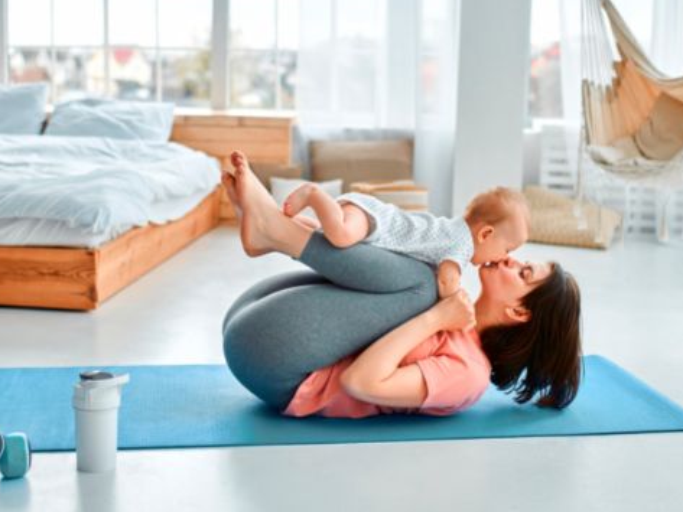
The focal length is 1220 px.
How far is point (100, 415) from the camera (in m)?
2.730
